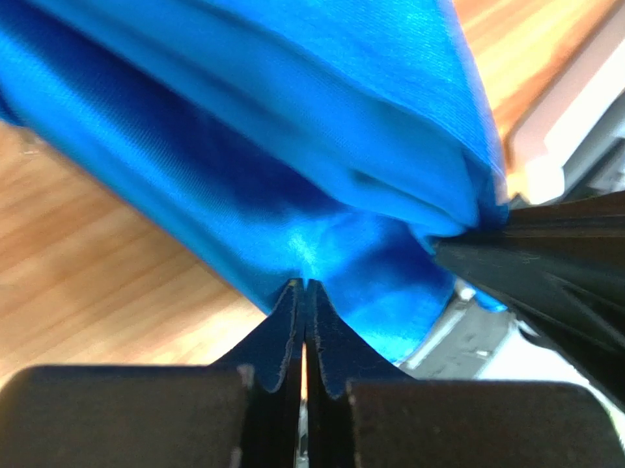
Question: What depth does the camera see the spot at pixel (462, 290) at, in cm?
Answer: 26.4 centimetres

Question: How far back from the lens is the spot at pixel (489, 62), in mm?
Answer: 188 millimetres

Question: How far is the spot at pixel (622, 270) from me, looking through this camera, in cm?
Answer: 9.7 centimetres

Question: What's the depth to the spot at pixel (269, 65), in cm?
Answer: 8.9 centimetres

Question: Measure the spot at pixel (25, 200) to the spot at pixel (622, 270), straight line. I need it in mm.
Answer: 132 millimetres

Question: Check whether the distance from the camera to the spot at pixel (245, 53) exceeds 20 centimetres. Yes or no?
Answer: no

